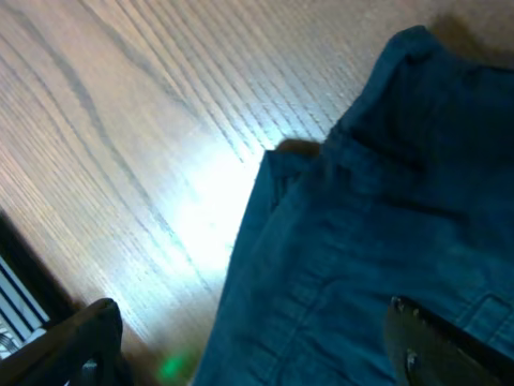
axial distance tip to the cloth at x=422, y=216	6.4 centimetres.
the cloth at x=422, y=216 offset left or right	7.6 centimetres right.
